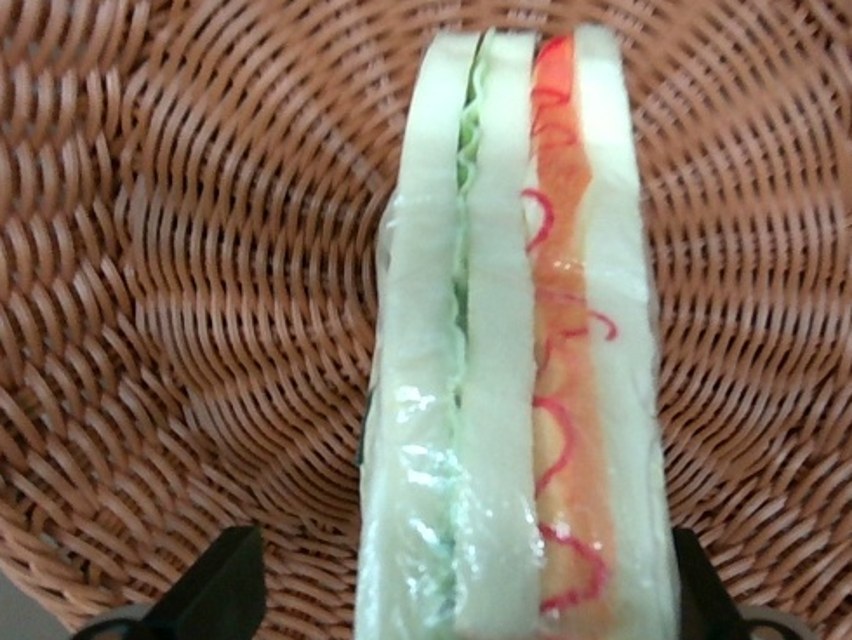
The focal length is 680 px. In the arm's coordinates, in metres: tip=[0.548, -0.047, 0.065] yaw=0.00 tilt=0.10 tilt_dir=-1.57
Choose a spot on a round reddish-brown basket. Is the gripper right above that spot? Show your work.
Round reddish-brown basket: at (185, 72)
Going straight down, the gripper lands at: (465, 539)
Offset right in the image ≈ -0.076 m
Offset up in the image ≈ 0.112 m
Image right, in the arm's axes = (cos(yaw), sin(yaw)) = (cos(0.00), sin(0.00)) = (1.000, 0.000)
Image up, in the arm's axes = (-sin(yaw), cos(yaw)) = (0.000, 1.000)
Move = offset right · image right + offset up · image up = -0.076 · (1.000, 0.000) + 0.112 · (0.000, 1.000) = (-0.076, 0.112) m
Target = tip + move = (0.548, -0.047) + (-0.076, 0.112) = (0.472, 0.065) m
Distance to move = √((-0.076)² + 0.112²) = 0.135 m
Lined up (within 0.02 m)? 0.135 ≥ 0.02, so no
